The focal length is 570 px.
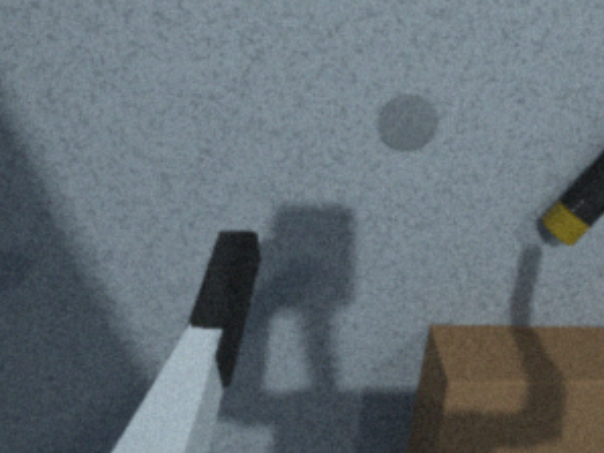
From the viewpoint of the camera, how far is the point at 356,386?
12.28 inches

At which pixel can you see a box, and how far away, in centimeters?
(550, 447), 28.3 centimeters

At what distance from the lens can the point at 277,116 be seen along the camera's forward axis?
232mm

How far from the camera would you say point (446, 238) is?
266 millimetres

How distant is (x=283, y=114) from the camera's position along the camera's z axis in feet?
0.761

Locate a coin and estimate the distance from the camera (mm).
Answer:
(409, 122), 232 mm

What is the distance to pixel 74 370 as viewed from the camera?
0.984 ft
